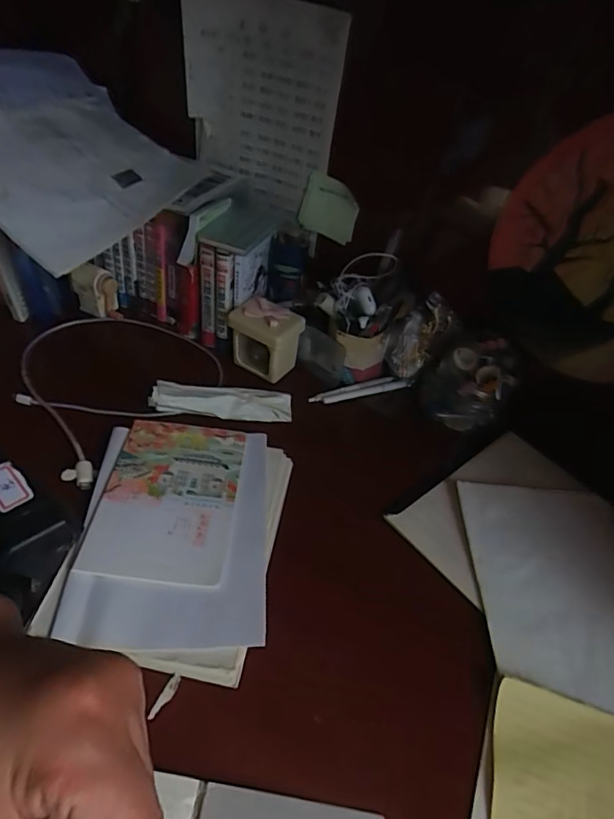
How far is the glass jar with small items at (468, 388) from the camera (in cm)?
66.9
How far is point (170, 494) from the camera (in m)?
0.536
